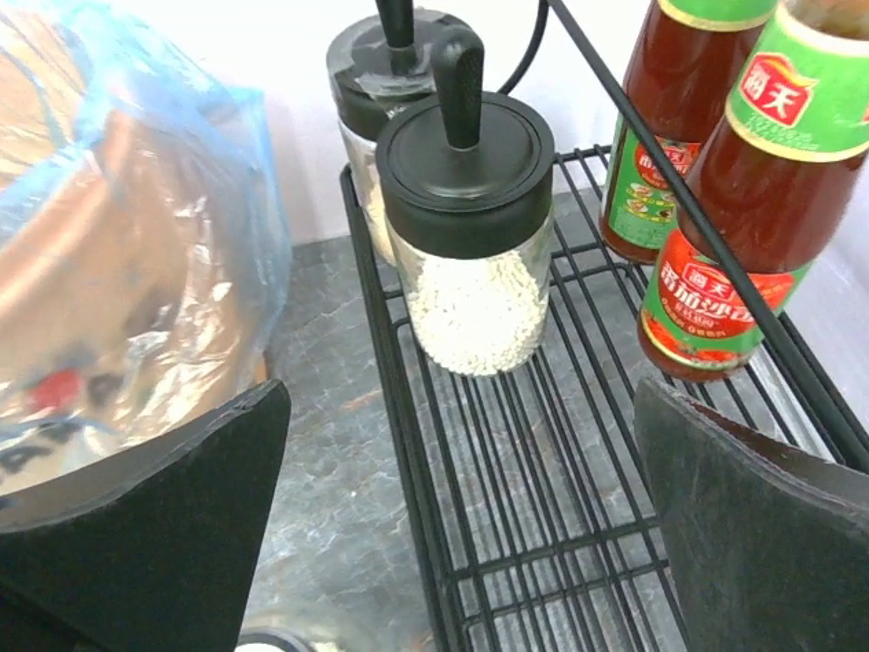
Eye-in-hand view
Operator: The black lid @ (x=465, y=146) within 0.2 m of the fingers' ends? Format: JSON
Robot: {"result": true}
